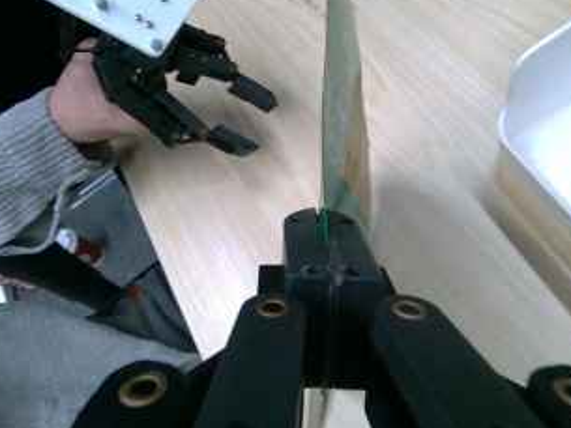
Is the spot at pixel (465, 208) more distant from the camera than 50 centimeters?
no
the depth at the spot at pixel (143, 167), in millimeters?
Close to 423 millimeters.
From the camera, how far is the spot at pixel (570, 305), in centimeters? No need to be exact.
Estimated at 26 centimeters.
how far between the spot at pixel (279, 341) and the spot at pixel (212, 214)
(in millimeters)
Close to 318 millimeters.
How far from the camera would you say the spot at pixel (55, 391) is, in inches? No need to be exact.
Estimated at 14 inches.
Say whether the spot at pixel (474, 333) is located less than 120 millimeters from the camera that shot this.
no
